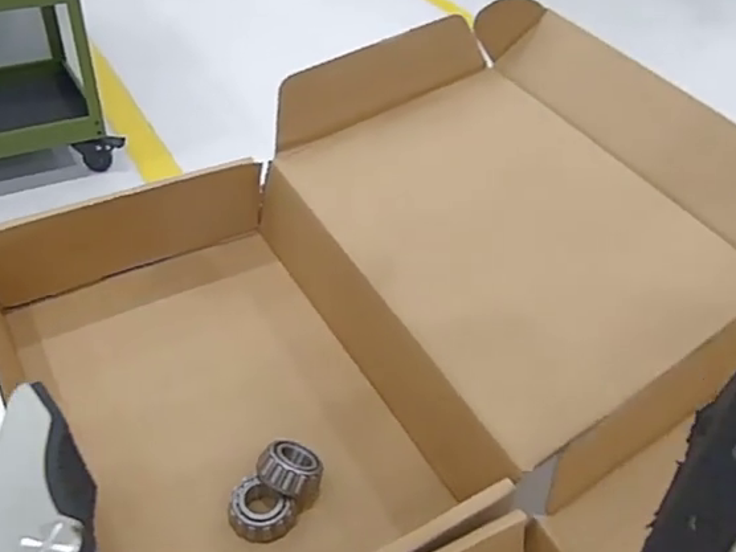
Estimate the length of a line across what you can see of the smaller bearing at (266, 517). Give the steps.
Actual size ~ 3.6 cm
Edge pixels: (232, 495), (286, 531)
Size in the image = sqrt((286 - 232)**2 + (531 - 495)**2) = 65 px
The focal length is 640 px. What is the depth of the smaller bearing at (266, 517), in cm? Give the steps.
Distance from the camera = focal length * actual size / size in the image = 640 * 3.6 / 65 = 35.4 cm
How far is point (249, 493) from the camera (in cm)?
36.4
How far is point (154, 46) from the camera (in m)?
2.013
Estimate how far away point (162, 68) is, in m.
1.919
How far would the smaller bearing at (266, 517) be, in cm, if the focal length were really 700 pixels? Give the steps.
Distance from the camera = focal length * actual size / size in the image = 700 * 3.6 / 65 = 38.8 cm
